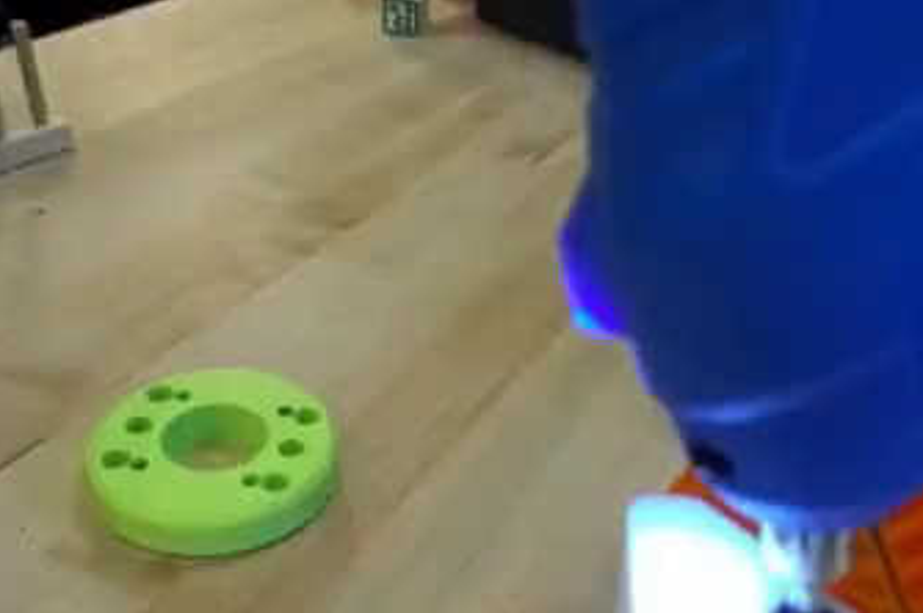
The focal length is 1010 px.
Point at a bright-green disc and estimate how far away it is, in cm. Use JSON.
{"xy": [214, 445], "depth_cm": 39.4}
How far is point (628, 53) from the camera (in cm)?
10.8
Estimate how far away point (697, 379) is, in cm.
12.5
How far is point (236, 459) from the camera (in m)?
0.39
